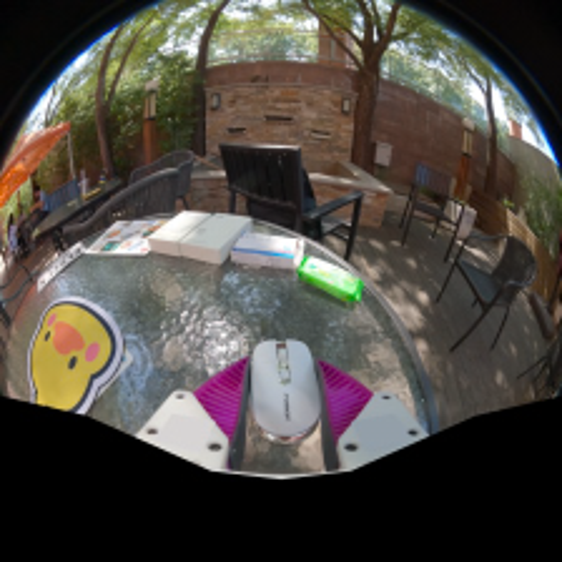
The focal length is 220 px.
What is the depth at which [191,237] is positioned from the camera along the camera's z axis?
12.95 inches

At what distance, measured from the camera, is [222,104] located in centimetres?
274.2

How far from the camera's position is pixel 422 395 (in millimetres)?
168

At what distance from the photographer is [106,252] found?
335mm

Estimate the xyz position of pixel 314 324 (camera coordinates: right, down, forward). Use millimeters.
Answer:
(38, 50, 243)

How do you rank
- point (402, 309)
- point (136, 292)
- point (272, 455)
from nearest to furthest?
point (272, 455) → point (136, 292) → point (402, 309)

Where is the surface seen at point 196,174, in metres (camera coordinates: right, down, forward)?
(-0.889, -1.115, 2.000)

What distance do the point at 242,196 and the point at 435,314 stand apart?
201.9cm

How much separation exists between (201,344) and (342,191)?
83.10 inches

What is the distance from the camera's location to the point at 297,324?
0.792 feet

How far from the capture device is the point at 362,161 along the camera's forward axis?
10.561 feet

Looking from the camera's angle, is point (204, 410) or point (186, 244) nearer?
point (204, 410)

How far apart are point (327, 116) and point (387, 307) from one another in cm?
386.3

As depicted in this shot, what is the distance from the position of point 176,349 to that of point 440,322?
61.12 inches

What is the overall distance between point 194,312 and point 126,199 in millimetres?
592

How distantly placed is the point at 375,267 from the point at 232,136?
3.273 m

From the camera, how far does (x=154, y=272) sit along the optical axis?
297 millimetres

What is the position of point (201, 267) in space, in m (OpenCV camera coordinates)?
(-0.118, -0.020, 0.313)

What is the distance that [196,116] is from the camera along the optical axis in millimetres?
2727

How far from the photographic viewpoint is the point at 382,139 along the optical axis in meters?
3.182

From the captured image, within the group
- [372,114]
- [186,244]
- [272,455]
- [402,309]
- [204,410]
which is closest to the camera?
[204,410]

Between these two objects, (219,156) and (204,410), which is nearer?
(204,410)

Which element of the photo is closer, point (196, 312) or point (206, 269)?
point (196, 312)
